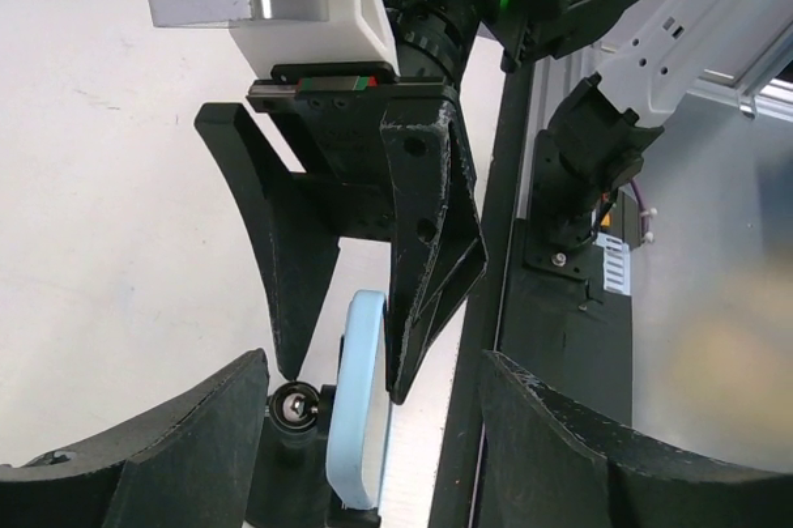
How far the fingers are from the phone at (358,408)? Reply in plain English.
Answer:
The separation between the fingertips and the phone at (358,408) measures 3.0 cm.
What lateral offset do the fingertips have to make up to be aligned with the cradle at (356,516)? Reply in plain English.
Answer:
The lateral shift required before the jaws line up with the cradle at (356,516) is 0.8 cm left.
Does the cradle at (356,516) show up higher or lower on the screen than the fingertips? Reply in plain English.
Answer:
The cradle at (356,516) is lower in the photo.
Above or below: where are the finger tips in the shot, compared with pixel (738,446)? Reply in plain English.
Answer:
The finger tips appear above pixel (738,446) in the shot.
